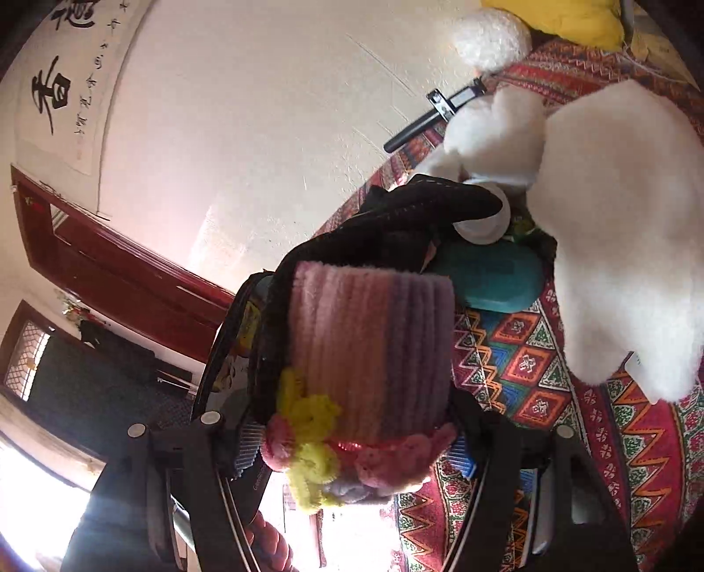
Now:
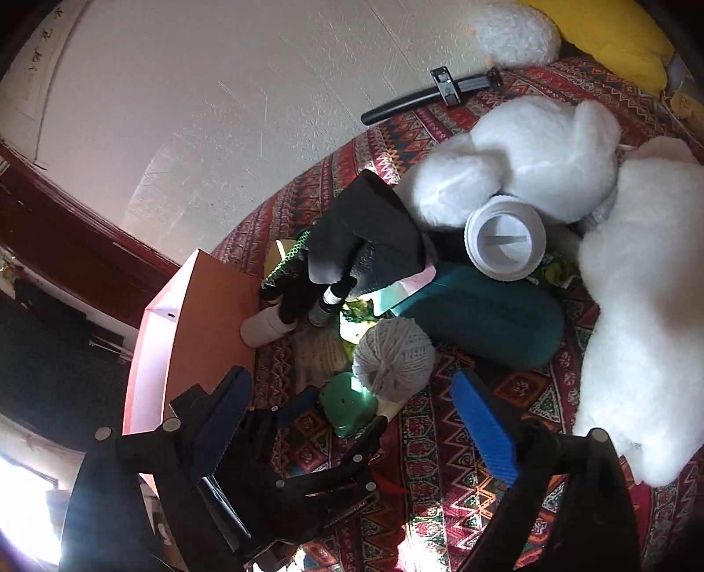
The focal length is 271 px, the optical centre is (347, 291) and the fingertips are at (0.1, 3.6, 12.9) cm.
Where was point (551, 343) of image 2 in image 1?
[537, 285]
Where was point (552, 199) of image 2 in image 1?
[501, 174]
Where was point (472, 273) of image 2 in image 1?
[466, 245]
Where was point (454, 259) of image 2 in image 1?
[450, 240]
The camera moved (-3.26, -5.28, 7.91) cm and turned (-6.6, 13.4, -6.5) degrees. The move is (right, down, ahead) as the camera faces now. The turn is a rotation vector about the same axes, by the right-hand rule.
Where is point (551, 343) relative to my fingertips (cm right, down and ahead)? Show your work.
In image 1: (537, 285)
Lens distortion: too large to triangulate
Depth by eye ≈ 14.6 cm
Right of the camera ≈ 14.2 cm
Down from the camera ≈ 3.6 cm
From the fingertips = (right, down, depth) - fingertips = (14.2, 3.6, 14.6) - (0.1, 3.6, 12.9) = (14.1, 0.0, 1.7) cm
Between the fingers? no
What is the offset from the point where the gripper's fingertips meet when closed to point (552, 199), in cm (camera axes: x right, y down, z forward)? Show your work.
In image 1: (501, 174)
Lens distortion: too large to triangulate
Depth by eye ≈ 13.0 cm
Right of the camera ≈ 13.2 cm
Down from the camera ≈ -5.9 cm
From the fingertips = (right, down, depth) - fingertips = (13.2, -5.9, 13.0) - (0.1, 3.6, 12.9) = (13.1, -9.5, 0.1) cm
Between the fingers? no
